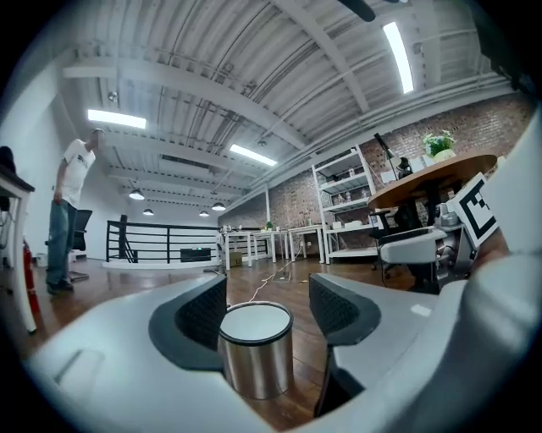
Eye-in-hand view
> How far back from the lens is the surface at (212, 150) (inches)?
119.6 inches
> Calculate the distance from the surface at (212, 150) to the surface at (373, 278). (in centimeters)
404.5 centimeters
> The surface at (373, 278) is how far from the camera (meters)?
1.029 meters
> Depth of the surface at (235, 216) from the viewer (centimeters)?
629.2 centimeters
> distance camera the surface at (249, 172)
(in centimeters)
390.0 centimeters
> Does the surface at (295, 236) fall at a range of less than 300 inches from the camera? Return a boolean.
true
